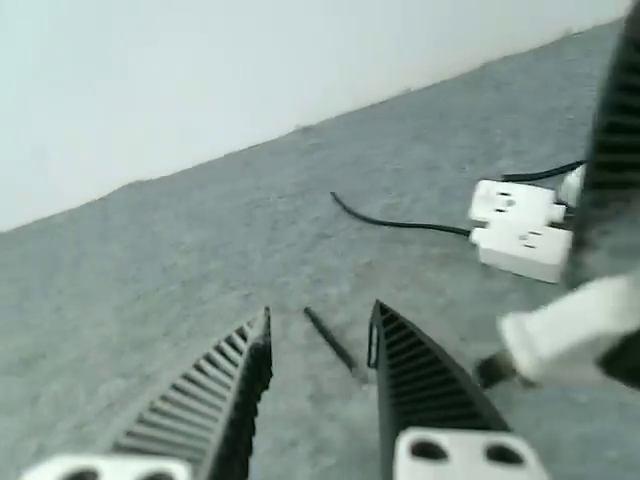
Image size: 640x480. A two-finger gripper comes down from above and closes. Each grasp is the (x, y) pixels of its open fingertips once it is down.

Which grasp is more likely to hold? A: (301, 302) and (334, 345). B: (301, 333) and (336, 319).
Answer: B

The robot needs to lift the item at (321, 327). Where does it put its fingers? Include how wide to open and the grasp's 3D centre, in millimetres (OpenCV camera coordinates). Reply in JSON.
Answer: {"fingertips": [[292, 341], [345, 315]], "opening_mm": 37, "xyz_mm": [1, 54, 282]}

